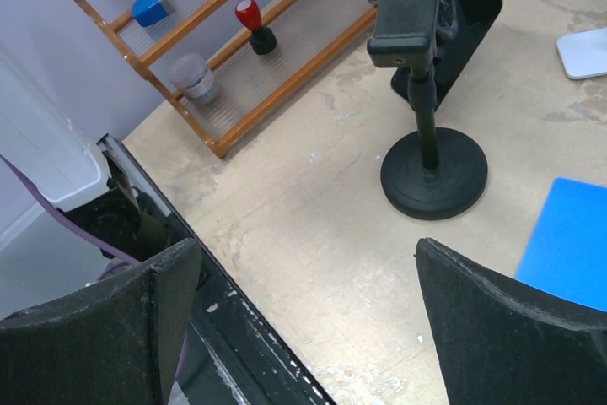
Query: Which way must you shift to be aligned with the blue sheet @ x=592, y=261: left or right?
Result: Right.
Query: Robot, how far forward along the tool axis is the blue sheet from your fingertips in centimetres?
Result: 7.9 cm.
